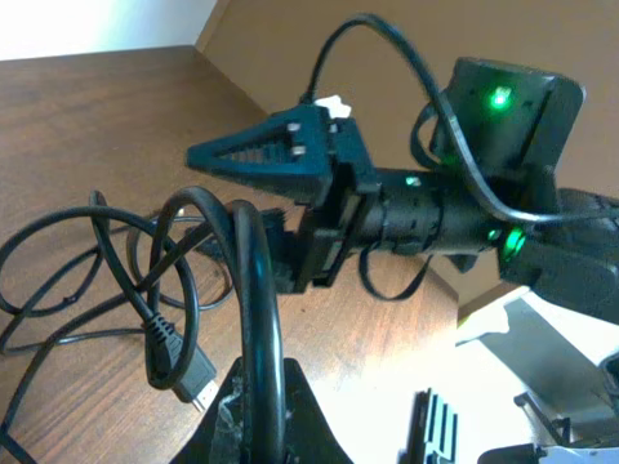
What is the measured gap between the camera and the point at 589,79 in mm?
724

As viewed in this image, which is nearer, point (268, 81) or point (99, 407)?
point (99, 407)

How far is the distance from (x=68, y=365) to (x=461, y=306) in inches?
31.57

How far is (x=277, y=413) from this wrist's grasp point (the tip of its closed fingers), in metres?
0.03

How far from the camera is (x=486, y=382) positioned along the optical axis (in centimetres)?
246.1

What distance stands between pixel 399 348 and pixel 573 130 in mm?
485

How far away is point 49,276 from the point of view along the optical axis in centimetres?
38.4

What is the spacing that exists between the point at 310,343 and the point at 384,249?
0.31m

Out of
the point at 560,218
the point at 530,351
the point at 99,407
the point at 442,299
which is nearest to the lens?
the point at 560,218

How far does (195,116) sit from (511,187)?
592 mm

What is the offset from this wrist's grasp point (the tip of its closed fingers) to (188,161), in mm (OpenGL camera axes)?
(-57, 73, -131)

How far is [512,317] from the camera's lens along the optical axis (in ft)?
8.35

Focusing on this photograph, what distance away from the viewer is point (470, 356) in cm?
251.5

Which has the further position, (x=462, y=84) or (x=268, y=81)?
(x=268, y=81)

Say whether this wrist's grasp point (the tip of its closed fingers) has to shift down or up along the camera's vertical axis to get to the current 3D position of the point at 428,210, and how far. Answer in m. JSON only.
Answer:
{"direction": "up", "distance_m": 0.047}

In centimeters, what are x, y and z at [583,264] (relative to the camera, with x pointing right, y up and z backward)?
(15.4, -1.9, -24.8)

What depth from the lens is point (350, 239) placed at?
0.837 ft

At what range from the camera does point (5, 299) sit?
1.132 ft

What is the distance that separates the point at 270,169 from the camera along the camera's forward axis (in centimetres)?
22.3

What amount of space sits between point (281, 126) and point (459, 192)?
12.1cm

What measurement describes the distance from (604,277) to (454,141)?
11.4 cm

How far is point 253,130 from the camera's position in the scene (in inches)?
9.59

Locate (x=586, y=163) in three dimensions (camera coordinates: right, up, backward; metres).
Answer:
(0.484, 0.121, -0.773)

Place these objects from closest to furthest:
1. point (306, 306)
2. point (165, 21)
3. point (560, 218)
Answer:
point (560, 218), point (306, 306), point (165, 21)

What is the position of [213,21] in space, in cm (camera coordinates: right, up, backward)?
(-20.7, 45.4, -88.3)

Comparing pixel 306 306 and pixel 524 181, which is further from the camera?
pixel 306 306

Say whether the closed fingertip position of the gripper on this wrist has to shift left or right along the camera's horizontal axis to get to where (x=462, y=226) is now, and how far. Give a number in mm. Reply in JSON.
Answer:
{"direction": "right", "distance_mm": 105}
